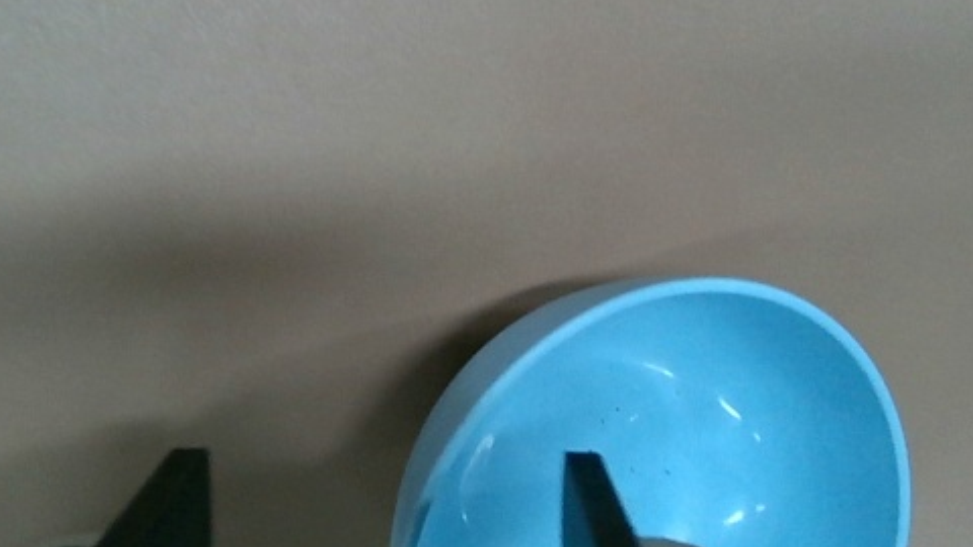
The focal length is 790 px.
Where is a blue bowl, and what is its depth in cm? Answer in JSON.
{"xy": [734, 410], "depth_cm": 21.7}
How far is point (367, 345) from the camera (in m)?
0.205
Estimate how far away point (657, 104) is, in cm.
22.2
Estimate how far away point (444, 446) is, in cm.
16.4
